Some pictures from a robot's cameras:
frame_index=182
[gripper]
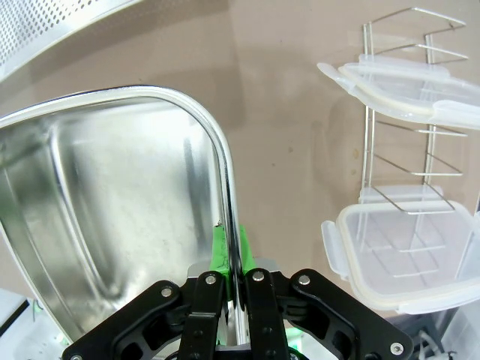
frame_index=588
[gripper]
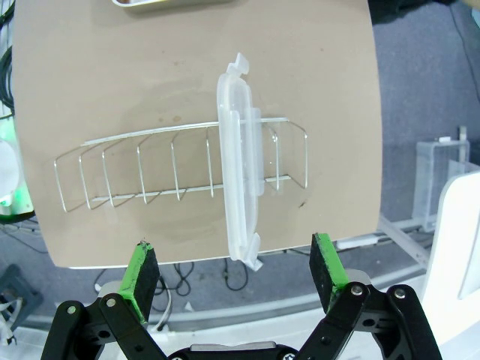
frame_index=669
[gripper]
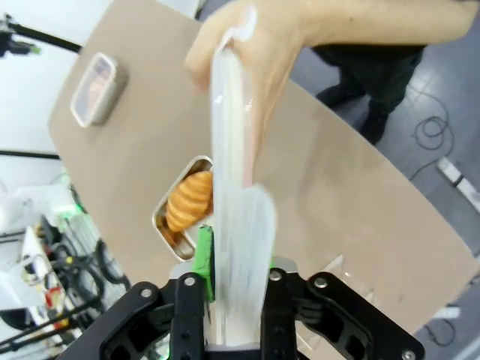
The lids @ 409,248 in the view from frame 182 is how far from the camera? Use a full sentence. In camera coordinates, the lids @ 409,248 in the view from frame 182 has a depth of 338 millimeters.
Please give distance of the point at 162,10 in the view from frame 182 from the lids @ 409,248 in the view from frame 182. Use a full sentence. The actual distance between the point at 162,10 in the view from frame 182 and the lids @ 409,248 in the view from frame 182 is close to 454 millimeters.
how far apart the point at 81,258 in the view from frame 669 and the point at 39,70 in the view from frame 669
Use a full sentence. A string stretched from the point at 81,258 in the view from frame 669 to the point at 39,70 in the view from frame 669 would measure 976 millimeters.
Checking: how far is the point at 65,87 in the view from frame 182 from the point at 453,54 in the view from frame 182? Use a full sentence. The actual distance between the point at 65,87 in the view from frame 182 and the point at 453,54 in the view from frame 182 is close to 515 millimeters.
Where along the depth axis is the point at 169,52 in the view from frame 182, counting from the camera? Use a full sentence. Relative to the camera, the point at 169,52 in the view from frame 182 sits at a depth of 281 millimeters.
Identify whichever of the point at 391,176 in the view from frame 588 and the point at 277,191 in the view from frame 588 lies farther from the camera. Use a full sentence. Between the point at 391,176 in the view from frame 588 and the point at 277,191 in the view from frame 588, the one lying at greater depth is the point at 391,176 in the view from frame 588.
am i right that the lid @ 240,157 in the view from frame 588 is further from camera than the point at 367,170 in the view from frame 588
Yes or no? no
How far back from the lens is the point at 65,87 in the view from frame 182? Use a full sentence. The distance between the camera and the point at 65,87 in the view from frame 182 comes out to 301 millimeters.
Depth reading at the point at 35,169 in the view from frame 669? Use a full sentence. The point at 35,169 in the view from frame 669 lies at roughly 1586 millimeters from the camera.
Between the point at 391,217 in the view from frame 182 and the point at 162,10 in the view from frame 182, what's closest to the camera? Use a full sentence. Between the point at 391,217 in the view from frame 182 and the point at 162,10 in the view from frame 182, the one closer to the camera is the point at 162,10 in the view from frame 182.
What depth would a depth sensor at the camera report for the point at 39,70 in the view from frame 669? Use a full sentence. The point at 39,70 in the view from frame 669 is at a depth of 1047 millimeters.
